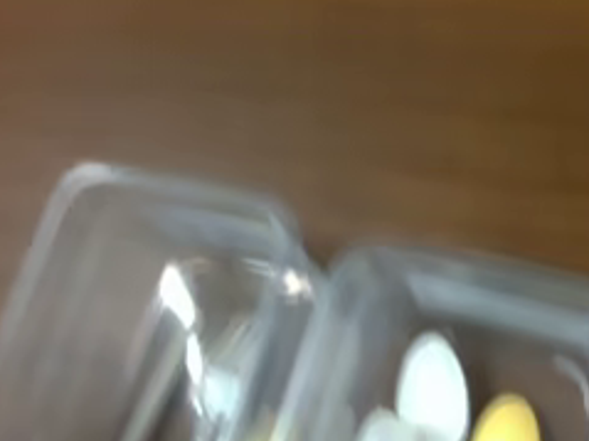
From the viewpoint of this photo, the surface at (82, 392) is 487 mm away.
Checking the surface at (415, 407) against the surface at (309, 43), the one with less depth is the surface at (415, 407).
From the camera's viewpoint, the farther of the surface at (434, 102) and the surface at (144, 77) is the surface at (144, 77).
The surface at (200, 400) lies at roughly 455 mm from the camera.
